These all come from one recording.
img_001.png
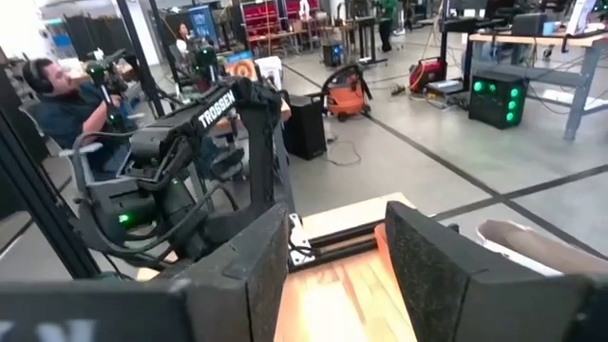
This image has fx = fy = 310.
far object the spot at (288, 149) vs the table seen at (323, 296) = The spot at (288, 149).
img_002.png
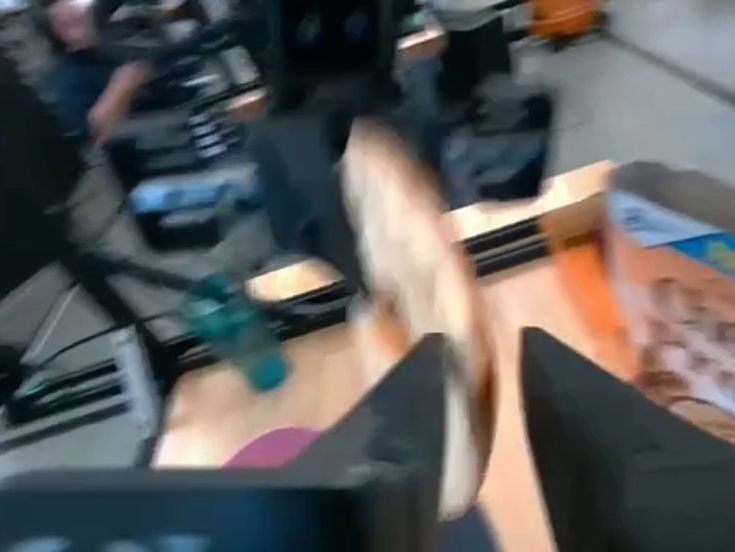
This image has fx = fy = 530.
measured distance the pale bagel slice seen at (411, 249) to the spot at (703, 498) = 11 centimeters.
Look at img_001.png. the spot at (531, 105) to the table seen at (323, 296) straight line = 393 centimeters.
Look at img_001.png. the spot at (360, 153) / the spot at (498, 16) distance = 216 centimeters.
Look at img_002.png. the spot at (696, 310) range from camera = 30 centimeters.
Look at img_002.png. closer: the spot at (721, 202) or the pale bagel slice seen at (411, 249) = The pale bagel slice seen at (411, 249).
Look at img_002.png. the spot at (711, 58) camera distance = 270 centimeters.
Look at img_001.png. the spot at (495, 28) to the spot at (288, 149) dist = 255 centimeters.
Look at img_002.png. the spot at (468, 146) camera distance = 22 centimeters.
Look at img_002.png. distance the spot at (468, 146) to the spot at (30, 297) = 398 centimeters.
